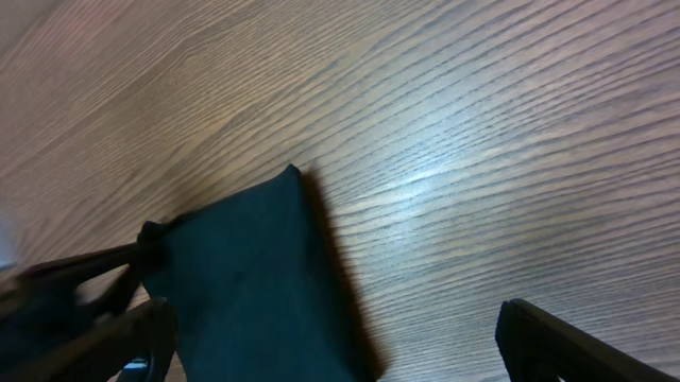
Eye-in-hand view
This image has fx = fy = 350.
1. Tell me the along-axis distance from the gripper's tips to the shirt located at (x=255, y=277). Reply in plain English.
About 17.2cm.
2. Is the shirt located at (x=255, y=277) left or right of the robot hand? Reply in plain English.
Looks like left.
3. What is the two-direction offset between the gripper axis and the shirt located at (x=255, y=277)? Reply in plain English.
Move the gripper 7.3cm to the left and 12.6cm down.
